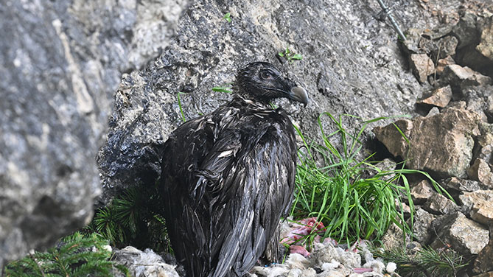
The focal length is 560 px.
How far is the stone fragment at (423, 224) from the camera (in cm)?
335.5
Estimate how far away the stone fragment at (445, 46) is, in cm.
492.2
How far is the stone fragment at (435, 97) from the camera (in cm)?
462.5
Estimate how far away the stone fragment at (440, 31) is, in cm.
498.8
